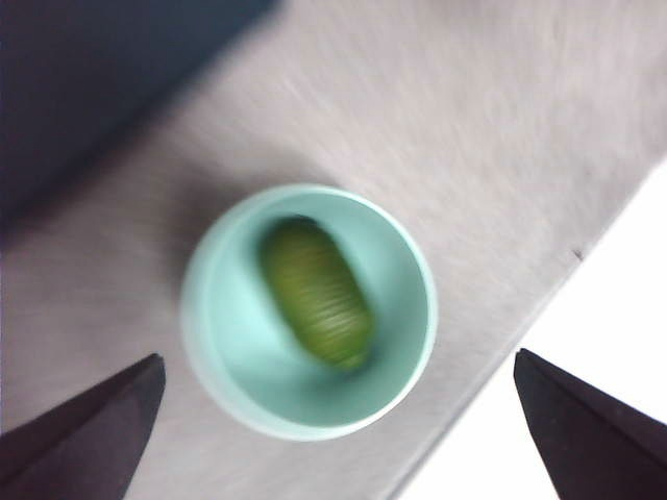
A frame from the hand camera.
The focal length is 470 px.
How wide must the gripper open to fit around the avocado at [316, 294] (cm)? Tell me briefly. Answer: The width of the avocado at [316, 294] is 4.2 cm.
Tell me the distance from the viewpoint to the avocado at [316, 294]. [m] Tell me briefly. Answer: The depth of the avocado at [316, 294] is 0.239 m.
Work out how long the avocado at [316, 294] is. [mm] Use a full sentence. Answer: From one end to the other, the avocado at [316, 294] is roughly 86 mm.
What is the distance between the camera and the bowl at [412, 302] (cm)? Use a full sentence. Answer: Seen from the camera, the bowl at [412, 302] lies at a depth of 25.6 cm.
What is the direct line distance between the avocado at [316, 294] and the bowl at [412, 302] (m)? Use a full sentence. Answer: In the real scene, the avocado at [316, 294] and the bowl at [412, 302] are separated by 0.054 m, point to point.
